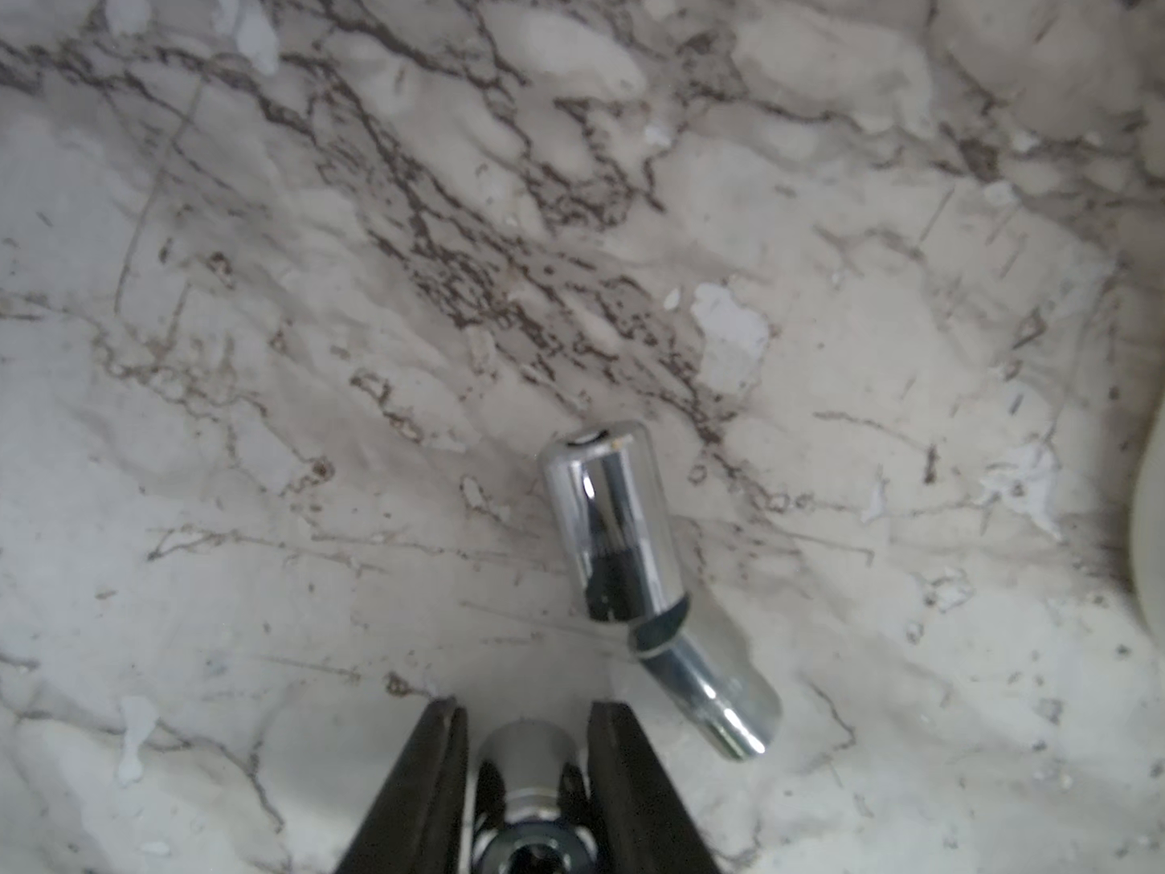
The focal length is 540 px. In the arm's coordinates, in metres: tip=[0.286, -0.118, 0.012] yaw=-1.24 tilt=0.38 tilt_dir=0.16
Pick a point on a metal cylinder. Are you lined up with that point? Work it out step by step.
Metal cylinder: pixel (530, 841)
Spot straight below the gripper: (524, 726)
Gap right in the picture ~ 0.000 m
Gap up in the picture ~ -0.001 m
Picture right, in the arm's axes = (cos(yaw), sin(yaw)) = (cos(-1.24), sin(-1.24)) = (0.325, -0.946)
Picture up, in the arm's axes = (-sin(yaw), cos(yaw)) = (0.946, 0.325)
Move = gap right * picture right + gap up * picture up = 0.000 * (0.325, -0.946) + (-0.001) * (0.946, 0.325) = (-0.001, 0.000) m
Target = tip + move = (0.286, -0.118) + (-0.001, 0.000) = (0.285, -0.118) m
Length of the move = sqrt((-0.001)**2 + 0.000**2) = 0.001 m
Lined up (within 0.02 m)? 0.001 < 0.02, so yes
